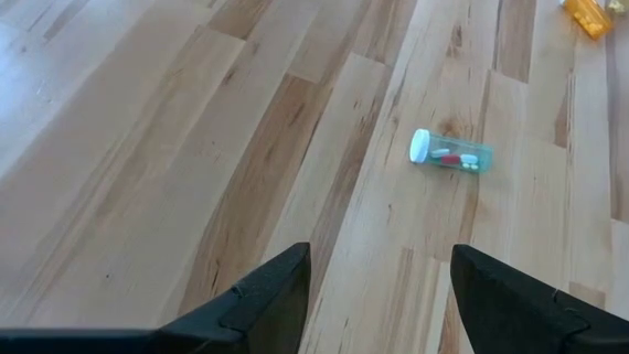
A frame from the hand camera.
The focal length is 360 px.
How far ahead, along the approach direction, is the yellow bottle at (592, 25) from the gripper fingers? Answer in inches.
approx. 13.5 inches

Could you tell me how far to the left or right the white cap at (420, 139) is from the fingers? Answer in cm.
4.1 centimetres right

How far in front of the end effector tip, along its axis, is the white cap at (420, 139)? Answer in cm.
approx. 18.4 centimetres

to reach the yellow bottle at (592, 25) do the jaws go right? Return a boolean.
true

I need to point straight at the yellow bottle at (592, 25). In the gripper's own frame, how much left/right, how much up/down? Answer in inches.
10.0 inches right, then 4.1 inches up

